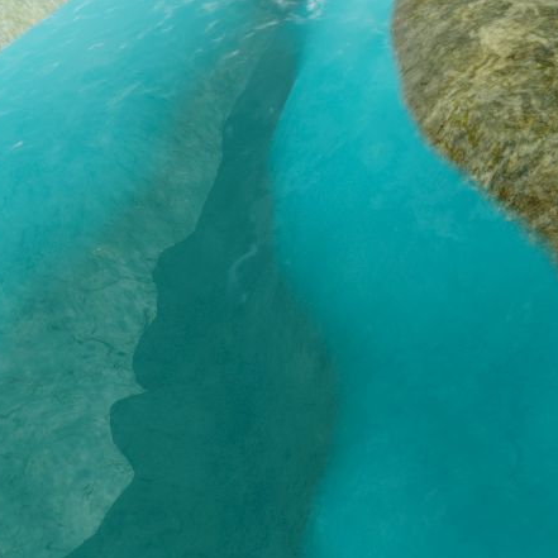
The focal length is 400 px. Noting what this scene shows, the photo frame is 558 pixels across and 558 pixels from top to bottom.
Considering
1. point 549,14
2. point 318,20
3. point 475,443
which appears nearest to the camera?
point 475,443

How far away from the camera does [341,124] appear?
11851 mm

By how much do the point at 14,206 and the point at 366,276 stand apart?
13.1m

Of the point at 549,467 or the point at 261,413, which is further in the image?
the point at 261,413

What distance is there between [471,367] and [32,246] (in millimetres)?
15037

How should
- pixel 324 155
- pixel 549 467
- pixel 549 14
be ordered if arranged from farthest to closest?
1. pixel 324 155
2. pixel 549 14
3. pixel 549 467

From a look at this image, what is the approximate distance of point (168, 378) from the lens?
627 inches

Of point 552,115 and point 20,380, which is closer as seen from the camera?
point 552,115

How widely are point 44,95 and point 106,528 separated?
1657 cm

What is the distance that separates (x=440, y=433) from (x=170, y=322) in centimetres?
1228

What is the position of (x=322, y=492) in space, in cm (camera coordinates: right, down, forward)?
(96, 475, 892)

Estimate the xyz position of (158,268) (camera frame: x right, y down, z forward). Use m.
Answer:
(-5.13, -0.42, 17.44)

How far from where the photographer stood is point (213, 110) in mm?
21123

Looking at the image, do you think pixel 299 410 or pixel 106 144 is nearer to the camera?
pixel 299 410

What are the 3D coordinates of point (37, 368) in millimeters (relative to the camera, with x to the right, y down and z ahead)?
(-8254, 3081, 13978)

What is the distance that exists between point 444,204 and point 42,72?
58.0 feet

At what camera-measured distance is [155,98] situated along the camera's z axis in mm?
18785

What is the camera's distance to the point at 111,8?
63.5 ft

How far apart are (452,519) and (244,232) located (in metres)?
12.7

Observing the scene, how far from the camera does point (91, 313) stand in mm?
15338

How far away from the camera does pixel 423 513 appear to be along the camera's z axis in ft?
22.6

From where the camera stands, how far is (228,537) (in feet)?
42.6

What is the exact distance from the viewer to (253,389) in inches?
636
